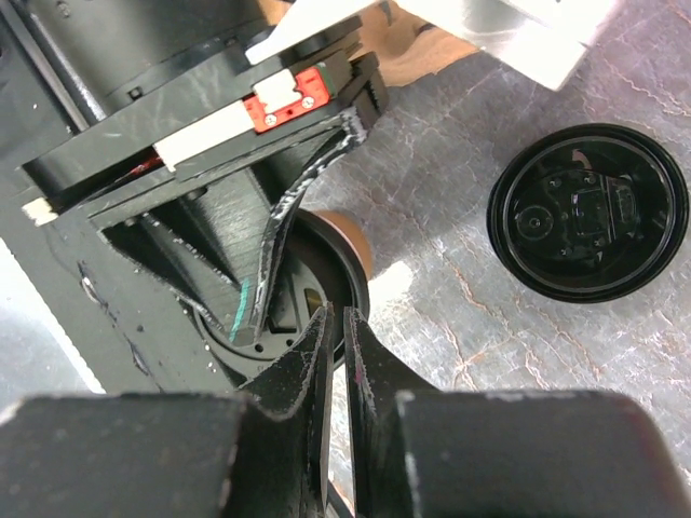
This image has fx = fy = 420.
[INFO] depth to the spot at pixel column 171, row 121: 0.100 m.
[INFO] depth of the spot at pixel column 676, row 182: 0.200 m.
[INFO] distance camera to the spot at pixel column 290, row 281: 0.181 m.
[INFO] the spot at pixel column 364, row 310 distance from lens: 0.189 m.
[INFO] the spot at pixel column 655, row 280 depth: 0.245 m.
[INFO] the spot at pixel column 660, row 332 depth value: 0.251 m.
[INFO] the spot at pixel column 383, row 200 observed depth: 0.272 m.
